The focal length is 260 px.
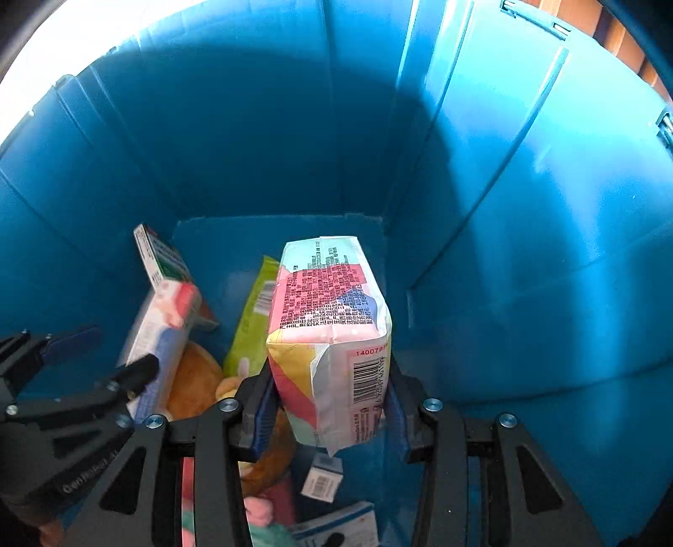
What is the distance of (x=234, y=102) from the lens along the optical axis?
180mm

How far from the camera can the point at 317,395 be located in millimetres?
89

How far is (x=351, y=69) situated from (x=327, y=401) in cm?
22.9

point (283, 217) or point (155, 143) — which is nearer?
point (155, 143)

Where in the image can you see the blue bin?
[526, 236]

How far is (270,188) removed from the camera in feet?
0.946

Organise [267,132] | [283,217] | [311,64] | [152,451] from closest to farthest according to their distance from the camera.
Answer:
[152,451] < [311,64] < [267,132] < [283,217]

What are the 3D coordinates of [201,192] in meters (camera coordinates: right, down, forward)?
(-0.172, -0.116, 0.286)

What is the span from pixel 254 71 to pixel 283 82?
2.8cm

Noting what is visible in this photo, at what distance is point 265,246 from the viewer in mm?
317

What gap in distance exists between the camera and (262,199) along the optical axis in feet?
1.000

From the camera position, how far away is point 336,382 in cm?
8.7

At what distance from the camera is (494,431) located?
0.061m

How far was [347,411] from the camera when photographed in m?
0.095

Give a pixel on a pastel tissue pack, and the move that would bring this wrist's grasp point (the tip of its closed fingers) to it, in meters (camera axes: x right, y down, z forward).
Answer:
(332, 337), offset (-0.002, -0.019, -0.049)

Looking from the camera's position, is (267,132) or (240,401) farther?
(267,132)

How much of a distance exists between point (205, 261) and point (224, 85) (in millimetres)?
219

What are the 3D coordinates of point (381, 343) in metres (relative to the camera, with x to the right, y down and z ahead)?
(0.015, 0.020, 0.082)

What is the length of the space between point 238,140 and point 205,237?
151mm
